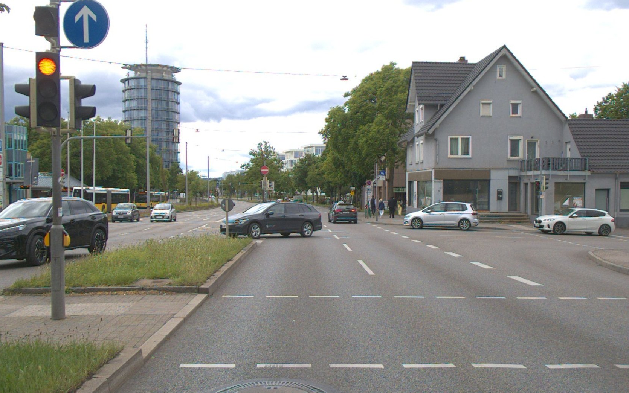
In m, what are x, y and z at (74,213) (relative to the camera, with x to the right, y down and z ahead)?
(-6.33, 0.43, 16.14)

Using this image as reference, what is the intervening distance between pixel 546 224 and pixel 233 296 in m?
28.1

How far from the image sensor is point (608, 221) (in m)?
33.9

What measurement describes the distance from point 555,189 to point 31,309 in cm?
4165

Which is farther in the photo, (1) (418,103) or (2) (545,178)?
(1) (418,103)

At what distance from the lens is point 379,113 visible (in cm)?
6285

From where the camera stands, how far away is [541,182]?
36974 millimetres

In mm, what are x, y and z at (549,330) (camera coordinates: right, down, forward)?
(2895, 1570, 7446)

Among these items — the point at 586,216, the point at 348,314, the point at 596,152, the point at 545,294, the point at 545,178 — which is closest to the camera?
the point at 348,314

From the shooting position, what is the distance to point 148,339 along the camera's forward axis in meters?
6.51

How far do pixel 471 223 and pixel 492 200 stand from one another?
34.4ft

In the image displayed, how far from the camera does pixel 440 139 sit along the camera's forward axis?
43.8 meters

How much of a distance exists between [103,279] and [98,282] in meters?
0.09

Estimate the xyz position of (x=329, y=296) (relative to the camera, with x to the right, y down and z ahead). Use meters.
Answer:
(0.24, 1.55, 9.94)

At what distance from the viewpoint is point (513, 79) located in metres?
43.9

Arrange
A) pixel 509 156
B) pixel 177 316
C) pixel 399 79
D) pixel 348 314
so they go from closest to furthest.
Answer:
pixel 177 316, pixel 348 314, pixel 509 156, pixel 399 79

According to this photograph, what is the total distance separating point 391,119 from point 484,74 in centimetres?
1687

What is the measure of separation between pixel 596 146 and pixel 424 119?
1246 cm

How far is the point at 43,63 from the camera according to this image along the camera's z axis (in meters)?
7.33

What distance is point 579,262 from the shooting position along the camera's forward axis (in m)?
16.2

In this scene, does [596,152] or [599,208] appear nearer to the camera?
[599,208]

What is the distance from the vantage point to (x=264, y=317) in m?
8.05

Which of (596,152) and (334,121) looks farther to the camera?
(334,121)
